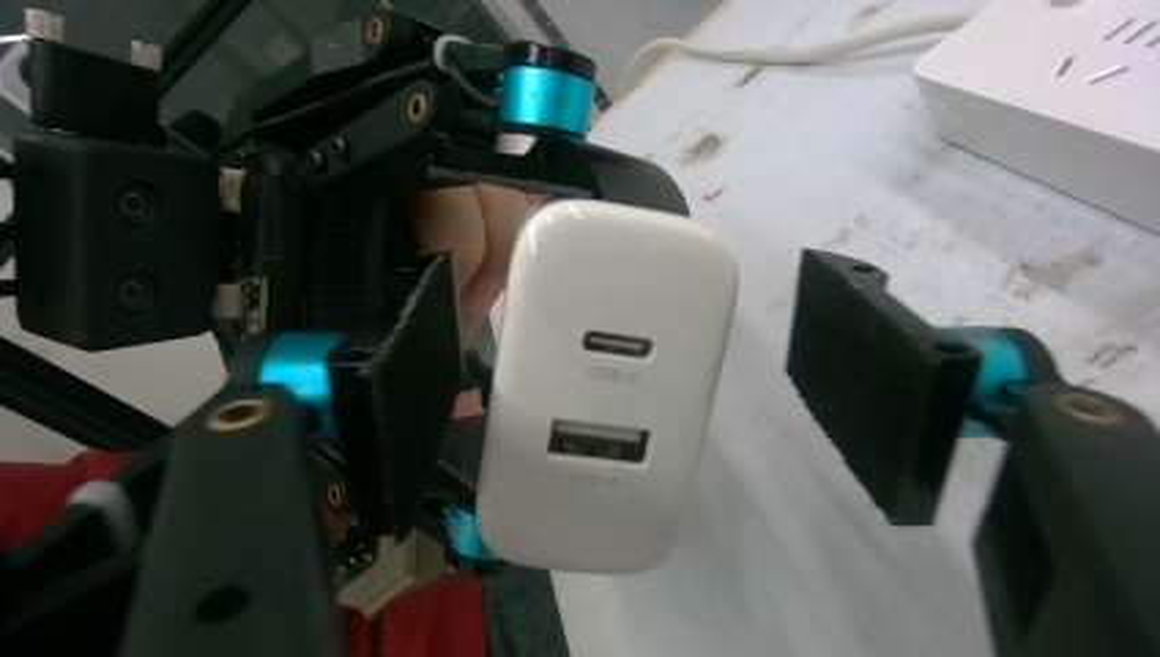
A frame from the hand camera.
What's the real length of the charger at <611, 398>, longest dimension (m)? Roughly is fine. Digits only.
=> 0.05
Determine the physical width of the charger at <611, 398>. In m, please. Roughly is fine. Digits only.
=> 0.03
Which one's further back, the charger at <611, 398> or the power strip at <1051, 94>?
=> power strip
